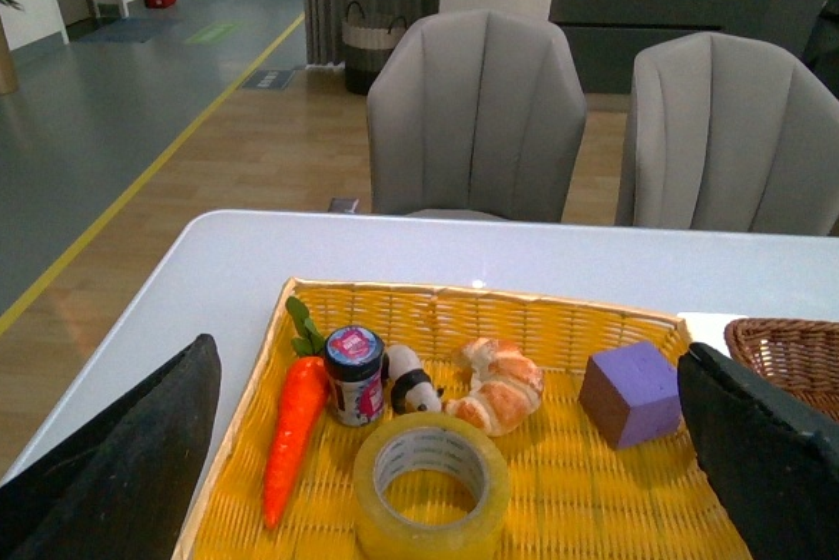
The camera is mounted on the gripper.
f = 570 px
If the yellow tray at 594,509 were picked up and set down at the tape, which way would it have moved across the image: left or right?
left
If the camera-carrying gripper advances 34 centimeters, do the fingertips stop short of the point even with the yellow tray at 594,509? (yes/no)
no
